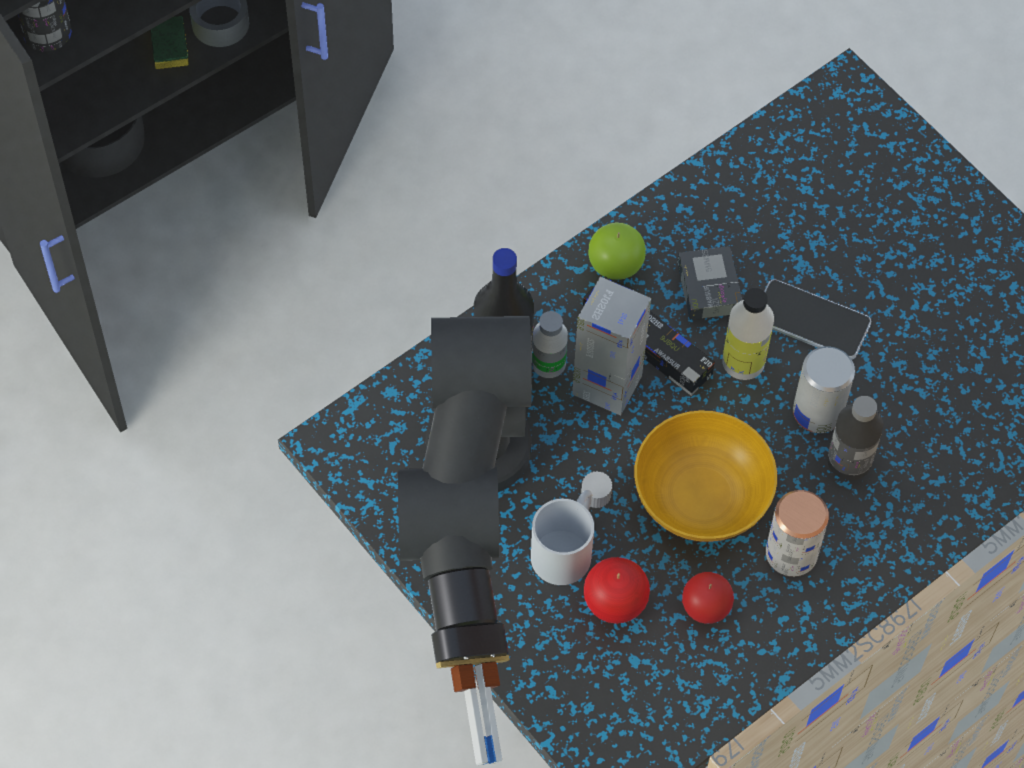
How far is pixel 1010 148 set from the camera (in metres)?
4.551

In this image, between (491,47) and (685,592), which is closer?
(685,592)

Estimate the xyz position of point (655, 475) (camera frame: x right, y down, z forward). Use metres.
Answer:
(0.184, 0.118, 3.264)

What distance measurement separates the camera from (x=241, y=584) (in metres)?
4.126

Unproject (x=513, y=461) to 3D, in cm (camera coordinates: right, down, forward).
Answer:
(0.2, 9.9, 324.9)

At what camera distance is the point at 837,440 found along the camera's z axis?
3.220 metres

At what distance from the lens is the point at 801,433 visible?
10.871 ft

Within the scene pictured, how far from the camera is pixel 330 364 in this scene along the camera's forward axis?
432.2 centimetres

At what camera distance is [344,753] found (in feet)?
13.093

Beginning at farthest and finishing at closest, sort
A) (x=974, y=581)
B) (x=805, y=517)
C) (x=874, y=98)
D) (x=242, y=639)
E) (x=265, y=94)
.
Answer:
1. (x=265, y=94)
2. (x=242, y=639)
3. (x=874, y=98)
4. (x=805, y=517)
5. (x=974, y=581)

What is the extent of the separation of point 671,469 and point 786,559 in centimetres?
20.4

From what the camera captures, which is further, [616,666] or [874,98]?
[874,98]

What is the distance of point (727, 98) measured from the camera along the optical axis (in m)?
4.594

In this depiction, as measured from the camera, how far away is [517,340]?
2860mm

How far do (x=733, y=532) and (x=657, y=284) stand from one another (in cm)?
40.8

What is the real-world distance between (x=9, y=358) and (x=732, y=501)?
1.567 metres

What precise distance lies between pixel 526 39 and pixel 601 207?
0.385 m
